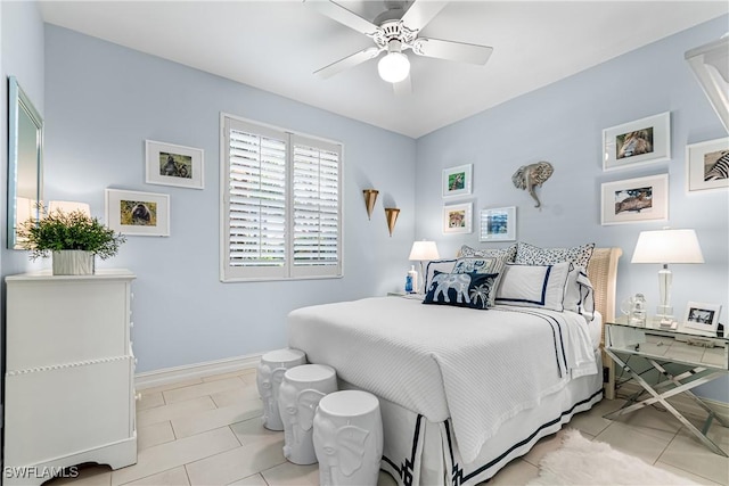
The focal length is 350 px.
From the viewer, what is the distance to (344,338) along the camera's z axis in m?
2.04

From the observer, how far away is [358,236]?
14.3 ft

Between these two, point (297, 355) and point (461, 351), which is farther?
point (297, 355)

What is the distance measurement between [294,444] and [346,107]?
339 cm

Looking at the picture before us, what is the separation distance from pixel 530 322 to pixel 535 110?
2.42 meters

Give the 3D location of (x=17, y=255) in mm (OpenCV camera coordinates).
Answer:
(-1925, 70, 1918)

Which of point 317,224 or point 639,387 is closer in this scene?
point 639,387

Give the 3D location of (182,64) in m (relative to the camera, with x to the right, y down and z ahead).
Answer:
(-1.64, -1.61, 3.12)

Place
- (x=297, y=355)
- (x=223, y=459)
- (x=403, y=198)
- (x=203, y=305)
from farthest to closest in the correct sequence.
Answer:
1. (x=403, y=198)
2. (x=203, y=305)
3. (x=297, y=355)
4. (x=223, y=459)

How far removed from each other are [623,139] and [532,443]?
8.20 ft

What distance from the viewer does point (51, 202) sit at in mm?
2357

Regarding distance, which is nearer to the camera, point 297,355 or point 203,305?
point 297,355

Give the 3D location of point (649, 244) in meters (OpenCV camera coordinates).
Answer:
(1.95, 0.01, 2.36)

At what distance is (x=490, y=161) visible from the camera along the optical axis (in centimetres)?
394

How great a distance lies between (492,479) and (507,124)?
3.34 meters

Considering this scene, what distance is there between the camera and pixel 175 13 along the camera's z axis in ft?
8.02

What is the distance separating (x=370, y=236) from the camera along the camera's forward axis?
14.7 ft

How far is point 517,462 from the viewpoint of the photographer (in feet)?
6.14

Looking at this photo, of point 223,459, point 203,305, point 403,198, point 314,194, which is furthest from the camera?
point 403,198

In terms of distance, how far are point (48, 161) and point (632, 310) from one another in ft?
14.5

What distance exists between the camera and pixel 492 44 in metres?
2.77

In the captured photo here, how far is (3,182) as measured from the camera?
172 cm

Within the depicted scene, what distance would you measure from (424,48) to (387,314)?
1.80 m
